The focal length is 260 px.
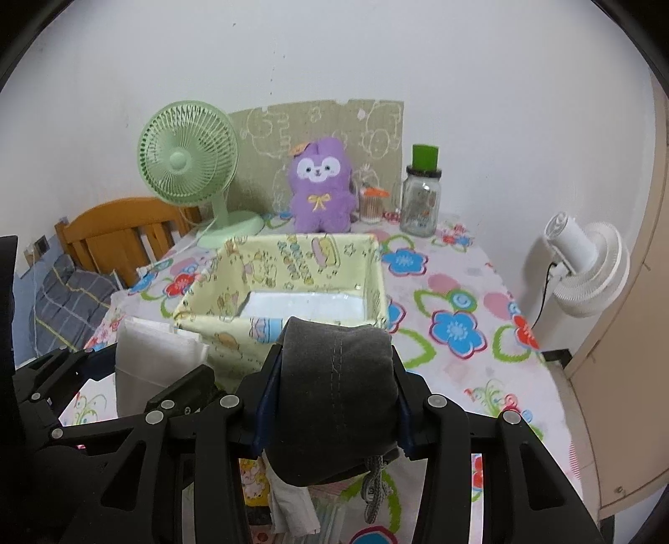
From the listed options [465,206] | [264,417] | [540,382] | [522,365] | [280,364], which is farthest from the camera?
[465,206]

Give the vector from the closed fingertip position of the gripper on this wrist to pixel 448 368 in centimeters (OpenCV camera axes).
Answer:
(13.0, 5.6, 13.1)

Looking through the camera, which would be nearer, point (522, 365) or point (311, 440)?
point (311, 440)

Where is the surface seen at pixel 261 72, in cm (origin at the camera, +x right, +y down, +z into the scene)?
(-16.6, -50.0, 42.8)

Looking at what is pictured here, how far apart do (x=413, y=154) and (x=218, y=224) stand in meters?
0.45

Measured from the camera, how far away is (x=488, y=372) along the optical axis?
248 millimetres

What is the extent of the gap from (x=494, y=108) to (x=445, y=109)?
13.6cm

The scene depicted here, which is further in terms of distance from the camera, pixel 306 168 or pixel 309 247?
pixel 306 168

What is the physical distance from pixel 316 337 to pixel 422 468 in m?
0.18

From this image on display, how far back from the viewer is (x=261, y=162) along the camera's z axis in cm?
57.4

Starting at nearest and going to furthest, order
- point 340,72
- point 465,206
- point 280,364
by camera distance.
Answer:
1. point 280,364
2. point 340,72
3. point 465,206

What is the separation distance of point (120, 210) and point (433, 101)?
3.226 feet

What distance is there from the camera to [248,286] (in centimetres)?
35.9

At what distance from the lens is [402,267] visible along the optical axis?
1.379ft

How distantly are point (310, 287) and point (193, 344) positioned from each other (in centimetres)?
22.6

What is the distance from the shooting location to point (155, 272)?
0.46 metres

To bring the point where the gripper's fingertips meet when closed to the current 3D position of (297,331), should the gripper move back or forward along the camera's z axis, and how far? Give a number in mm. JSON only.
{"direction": "back", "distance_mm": 20}

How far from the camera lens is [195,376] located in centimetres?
12.0

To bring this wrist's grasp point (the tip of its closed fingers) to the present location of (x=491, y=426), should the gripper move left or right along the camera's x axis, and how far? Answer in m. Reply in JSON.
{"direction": "right", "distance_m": 0.051}

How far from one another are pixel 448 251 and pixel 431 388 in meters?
0.30

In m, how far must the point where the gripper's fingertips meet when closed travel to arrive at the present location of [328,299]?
0.22

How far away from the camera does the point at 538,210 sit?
0.55 m

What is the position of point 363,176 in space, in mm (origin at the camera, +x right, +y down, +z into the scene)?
(75, -266, 579)

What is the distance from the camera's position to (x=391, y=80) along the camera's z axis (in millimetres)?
427

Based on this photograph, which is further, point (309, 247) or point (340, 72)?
point (340, 72)

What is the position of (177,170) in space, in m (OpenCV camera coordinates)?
(-0.279, -0.209, 0.368)

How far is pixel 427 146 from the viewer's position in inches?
16.08
